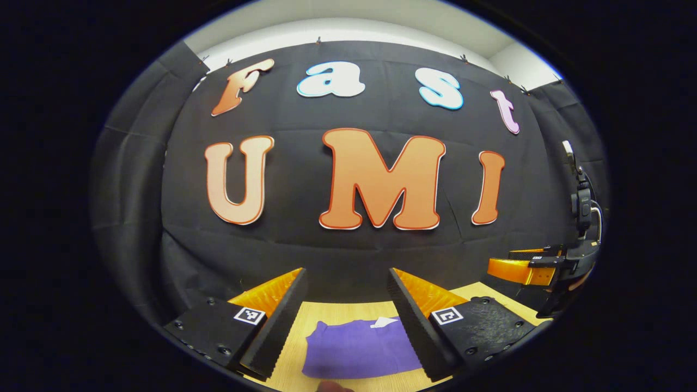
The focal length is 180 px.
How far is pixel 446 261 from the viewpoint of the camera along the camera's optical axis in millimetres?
531

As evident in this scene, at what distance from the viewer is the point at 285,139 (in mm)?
466

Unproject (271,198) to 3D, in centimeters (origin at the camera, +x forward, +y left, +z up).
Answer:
(47.6, 22.5, 0.1)

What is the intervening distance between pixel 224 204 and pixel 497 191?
3.256ft

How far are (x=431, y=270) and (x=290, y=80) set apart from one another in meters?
0.934

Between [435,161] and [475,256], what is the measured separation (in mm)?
474

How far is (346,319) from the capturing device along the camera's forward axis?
1.670ft

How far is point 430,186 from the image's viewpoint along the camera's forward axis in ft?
1.564

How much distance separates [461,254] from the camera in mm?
532

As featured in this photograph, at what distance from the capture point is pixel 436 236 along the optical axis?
0.516m

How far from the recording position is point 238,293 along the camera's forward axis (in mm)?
505

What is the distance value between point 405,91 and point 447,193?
0.411 metres

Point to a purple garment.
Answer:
(356, 351)

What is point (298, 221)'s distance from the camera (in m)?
0.491

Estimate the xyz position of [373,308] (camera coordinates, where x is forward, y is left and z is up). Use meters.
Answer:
(0.572, -0.104, -0.506)

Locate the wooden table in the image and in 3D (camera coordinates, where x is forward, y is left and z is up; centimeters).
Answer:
(337,313), at (54.6, 4.1, -50.8)
